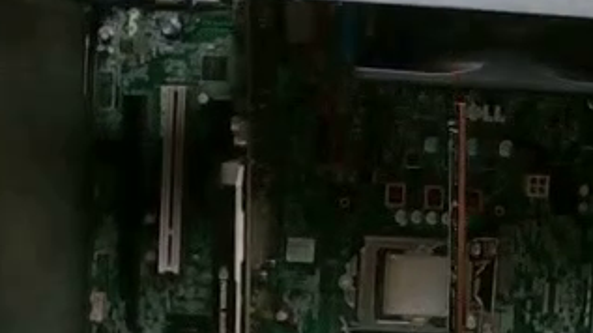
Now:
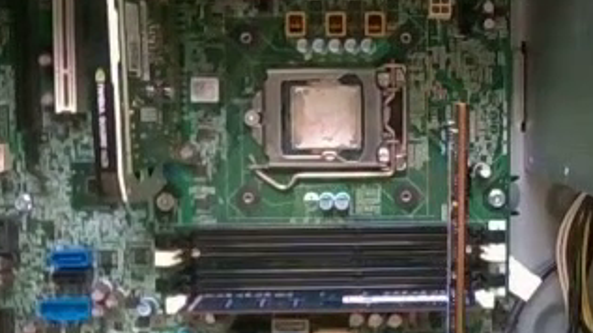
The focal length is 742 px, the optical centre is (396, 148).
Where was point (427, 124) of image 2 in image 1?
[514, 294]
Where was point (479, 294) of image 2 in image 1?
out of view
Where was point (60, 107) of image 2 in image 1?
[163, 267]
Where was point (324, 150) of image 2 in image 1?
[414, 317]
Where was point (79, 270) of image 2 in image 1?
out of view
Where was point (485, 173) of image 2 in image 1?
out of view
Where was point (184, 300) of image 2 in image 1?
out of view
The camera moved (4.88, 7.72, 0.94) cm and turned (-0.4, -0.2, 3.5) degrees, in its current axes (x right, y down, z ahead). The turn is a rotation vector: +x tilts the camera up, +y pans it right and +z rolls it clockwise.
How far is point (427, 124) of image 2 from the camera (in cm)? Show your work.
Same point in image 1: (514, 294)
Lens distortion: small
Without the rotation = (514, 294) rotated by (0.4, 0.2, -3.5) degrees = (525, 281)
Shift in y = 281 − 124 = 157 px
Pixels from centre = 281 − 148 = 133 px
Depth = (focal length × move down − pixels from centre × move ahead) ÷ shift = (742 × 7.72 − 133 × 0.94) ÷ 157 = (5728.24 − 125.02) ÷ 157 = 5603.22 ÷ 157 = 35.7 cm
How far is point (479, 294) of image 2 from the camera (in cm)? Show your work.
Same point in image 1: out of view, so can't triangulate
Depth by eye ≈ 34.3 cm
